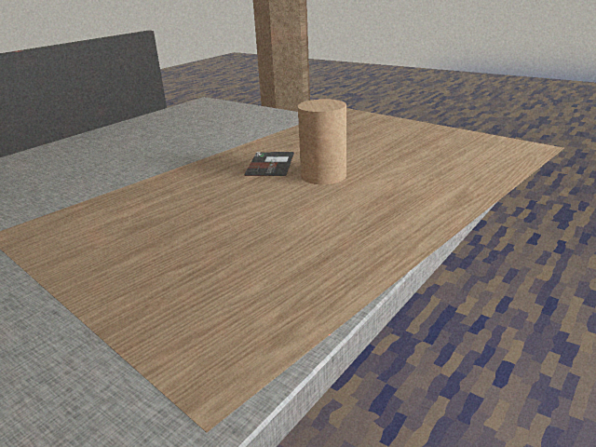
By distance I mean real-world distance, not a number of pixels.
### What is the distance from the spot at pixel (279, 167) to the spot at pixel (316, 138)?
95 mm

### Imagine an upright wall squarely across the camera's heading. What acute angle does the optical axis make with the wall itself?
62 deg

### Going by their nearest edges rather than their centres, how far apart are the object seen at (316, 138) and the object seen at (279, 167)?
19 mm

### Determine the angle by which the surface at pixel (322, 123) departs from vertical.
0 deg

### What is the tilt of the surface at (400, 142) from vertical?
90 deg

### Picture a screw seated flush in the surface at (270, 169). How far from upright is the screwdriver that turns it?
0 deg

